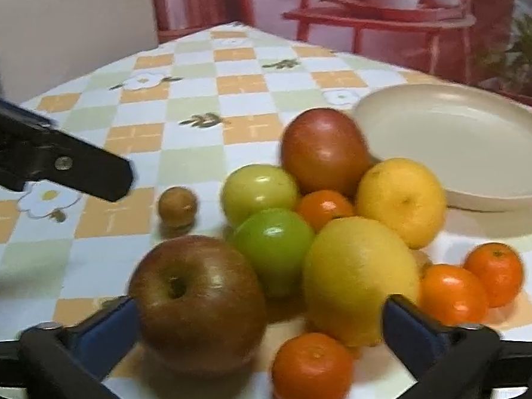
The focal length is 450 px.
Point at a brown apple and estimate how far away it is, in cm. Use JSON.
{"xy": [199, 305], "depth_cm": 17.5}
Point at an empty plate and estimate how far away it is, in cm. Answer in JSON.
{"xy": [477, 138], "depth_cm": 36.8}
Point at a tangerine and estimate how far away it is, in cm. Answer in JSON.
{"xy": [313, 368], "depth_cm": 17.5}
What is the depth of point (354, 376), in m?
0.199
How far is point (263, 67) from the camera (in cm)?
53.6
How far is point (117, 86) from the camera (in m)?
0.512
